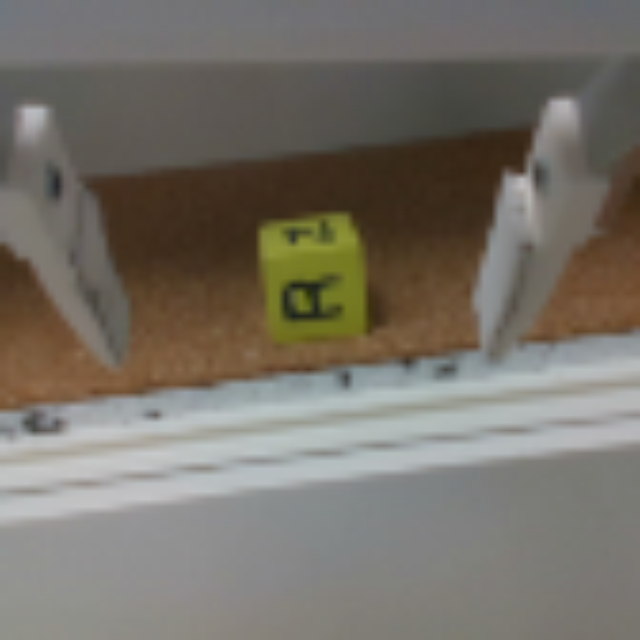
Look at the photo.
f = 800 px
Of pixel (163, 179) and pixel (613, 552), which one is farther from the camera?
Pixel (163, 179).
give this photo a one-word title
block
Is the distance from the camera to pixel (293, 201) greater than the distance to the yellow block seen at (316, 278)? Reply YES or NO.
YES.
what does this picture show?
a small lettered cube sits on a speckled brown surface between two pale gripper fingers, with a white edge in front of it.
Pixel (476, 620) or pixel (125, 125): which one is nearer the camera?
Pixel (476, 620).
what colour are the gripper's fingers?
they're a whitish grey.
